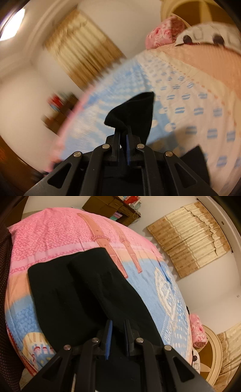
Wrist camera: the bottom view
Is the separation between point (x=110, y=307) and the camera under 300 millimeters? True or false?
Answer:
true
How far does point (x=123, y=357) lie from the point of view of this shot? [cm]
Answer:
12.8
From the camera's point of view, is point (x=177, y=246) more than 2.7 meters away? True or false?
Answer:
false
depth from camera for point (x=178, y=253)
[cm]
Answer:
154.6
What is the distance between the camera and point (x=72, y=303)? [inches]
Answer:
4.4
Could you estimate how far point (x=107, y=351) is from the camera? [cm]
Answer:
6.7
